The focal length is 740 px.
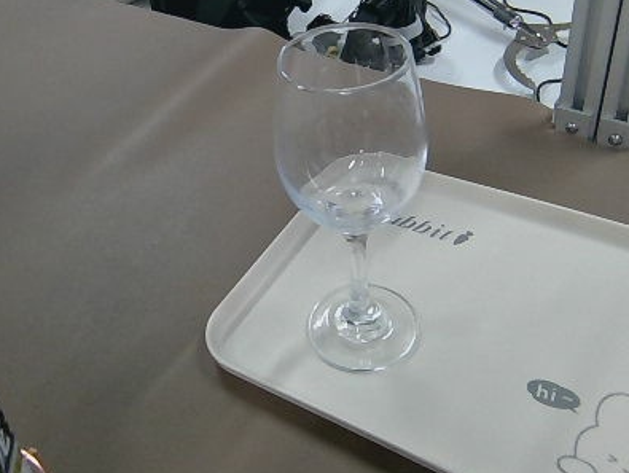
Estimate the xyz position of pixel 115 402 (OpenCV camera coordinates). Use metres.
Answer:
(-0.122, 0.102, 0.450)

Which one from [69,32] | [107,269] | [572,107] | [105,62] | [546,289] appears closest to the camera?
[546,289]

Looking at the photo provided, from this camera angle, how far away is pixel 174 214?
0.574 meters

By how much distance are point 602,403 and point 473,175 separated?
20.6 centimetres

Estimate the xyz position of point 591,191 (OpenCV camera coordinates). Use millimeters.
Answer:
(198, -33, 549)

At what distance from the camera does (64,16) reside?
2.813ft

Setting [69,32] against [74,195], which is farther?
[69,32]

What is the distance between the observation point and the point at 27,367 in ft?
1.558

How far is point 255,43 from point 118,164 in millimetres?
217

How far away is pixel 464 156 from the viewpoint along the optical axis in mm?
591

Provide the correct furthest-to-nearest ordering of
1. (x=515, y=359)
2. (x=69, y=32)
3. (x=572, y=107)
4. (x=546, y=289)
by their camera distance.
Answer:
(x=69, y=32), (x=572, y=107), (x=546, y=289), (x=515, y=359)

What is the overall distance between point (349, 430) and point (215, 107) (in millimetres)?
359

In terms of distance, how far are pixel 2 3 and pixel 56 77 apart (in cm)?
23.9

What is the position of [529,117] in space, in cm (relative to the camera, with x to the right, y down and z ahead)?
(17.6, -9.9, 61.9)

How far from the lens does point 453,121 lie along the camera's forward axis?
24.65 inches

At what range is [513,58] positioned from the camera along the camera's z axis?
873mm

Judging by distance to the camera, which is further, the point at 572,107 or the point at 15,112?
the point at 15,112

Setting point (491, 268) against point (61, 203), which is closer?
point (491, 268)

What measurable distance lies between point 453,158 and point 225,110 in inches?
8.47

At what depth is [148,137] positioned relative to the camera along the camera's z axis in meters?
0.654

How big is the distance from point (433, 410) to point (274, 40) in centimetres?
45.5

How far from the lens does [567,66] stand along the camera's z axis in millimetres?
565

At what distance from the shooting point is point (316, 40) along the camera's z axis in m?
0.360
